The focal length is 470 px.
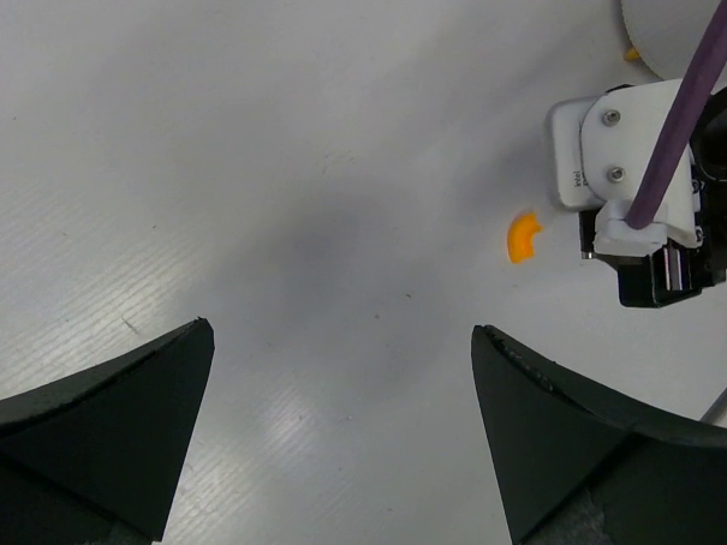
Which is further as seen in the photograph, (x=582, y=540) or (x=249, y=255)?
(x=249, y=255)

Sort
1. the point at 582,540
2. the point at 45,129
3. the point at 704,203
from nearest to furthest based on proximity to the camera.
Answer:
the point at 582,540 < the point at 704,203 < the point at 45,129

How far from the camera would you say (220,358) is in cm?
30.7

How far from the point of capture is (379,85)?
341 millimetres

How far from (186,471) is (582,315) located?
1.068 feet

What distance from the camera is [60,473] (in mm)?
75

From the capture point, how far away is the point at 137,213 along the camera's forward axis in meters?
0.29

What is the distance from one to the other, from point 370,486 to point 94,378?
283mm

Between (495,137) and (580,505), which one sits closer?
(580,505)

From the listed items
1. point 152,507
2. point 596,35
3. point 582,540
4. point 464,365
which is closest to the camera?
point 582,540

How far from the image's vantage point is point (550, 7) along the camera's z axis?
385 mm

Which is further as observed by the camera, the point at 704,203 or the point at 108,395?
the point at 704,203

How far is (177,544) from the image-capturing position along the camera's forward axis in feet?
0.98

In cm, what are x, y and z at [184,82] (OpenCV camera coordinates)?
(-11.6, -12.3, 30.1)

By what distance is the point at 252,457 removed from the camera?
0.31m

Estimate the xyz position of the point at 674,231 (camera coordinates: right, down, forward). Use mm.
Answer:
(114, -15, 171)

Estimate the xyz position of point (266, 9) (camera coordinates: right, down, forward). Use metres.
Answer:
(-0.066, -0.178, 0.317)

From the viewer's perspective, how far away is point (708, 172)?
199 millimetres

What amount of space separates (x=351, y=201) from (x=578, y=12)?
25.9 centimetres

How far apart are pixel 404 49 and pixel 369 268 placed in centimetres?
16.4

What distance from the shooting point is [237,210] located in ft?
1.02

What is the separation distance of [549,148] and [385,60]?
0.20m

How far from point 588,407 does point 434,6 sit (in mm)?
352
